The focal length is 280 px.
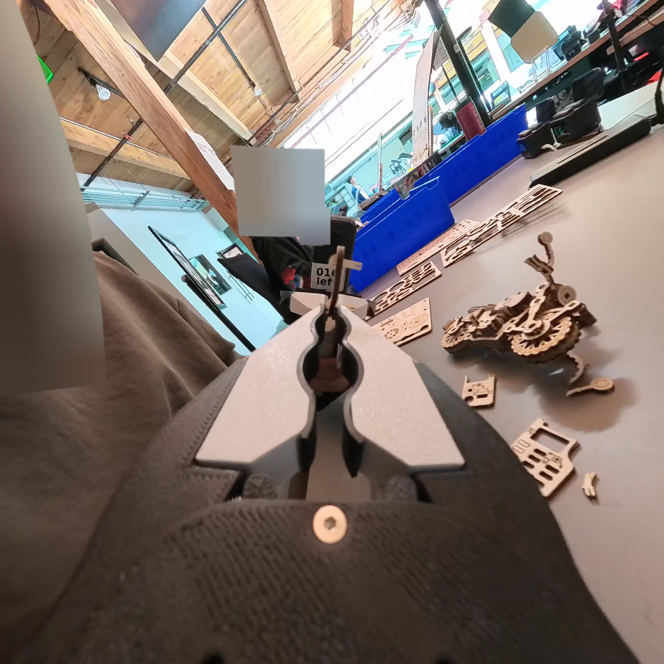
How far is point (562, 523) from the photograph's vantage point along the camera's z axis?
12.0 centimetres

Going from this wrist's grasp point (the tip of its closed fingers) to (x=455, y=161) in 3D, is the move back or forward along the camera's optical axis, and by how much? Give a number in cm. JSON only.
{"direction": "forward", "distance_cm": 63.1}

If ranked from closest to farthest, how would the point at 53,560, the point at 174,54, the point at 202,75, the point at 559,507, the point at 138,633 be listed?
the point at 138,633
the point at 559,507
the point at 53,560
the point at 174,54
the point at 202,75

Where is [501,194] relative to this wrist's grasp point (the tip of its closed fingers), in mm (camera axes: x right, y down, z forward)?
(344, -264, 412)

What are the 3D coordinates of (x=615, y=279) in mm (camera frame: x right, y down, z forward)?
(213, -40, 209)

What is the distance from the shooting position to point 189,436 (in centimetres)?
7.0

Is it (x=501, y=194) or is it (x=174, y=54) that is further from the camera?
(x=174, y=54)

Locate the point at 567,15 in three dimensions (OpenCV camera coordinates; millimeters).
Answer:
(2471, -3323, 2921)

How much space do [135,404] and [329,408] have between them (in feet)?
0.62

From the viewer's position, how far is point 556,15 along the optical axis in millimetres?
3044

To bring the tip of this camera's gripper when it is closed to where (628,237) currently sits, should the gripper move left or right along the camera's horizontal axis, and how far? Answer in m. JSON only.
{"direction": "right", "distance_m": 0.252}

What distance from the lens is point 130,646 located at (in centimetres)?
3.8

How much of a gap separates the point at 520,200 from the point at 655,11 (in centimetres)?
237.0

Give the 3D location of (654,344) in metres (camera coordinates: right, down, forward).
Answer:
(0.179, 0.007, 0.155)

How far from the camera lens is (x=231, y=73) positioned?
4006mm

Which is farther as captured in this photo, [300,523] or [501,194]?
[501,194]

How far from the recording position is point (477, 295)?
31.6cm

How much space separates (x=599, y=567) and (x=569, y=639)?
0.345 feet

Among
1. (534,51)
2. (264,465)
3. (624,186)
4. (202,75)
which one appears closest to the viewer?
(264,465)

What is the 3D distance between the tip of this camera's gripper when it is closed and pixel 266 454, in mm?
99

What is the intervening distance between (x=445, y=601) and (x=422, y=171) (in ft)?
3.98

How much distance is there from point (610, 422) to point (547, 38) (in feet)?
9.88

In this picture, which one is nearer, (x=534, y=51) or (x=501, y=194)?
(x=501, y=194)

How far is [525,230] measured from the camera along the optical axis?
370 millimetres

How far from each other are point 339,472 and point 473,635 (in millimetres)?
206

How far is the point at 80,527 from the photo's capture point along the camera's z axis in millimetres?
170

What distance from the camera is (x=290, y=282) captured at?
4.083 feet
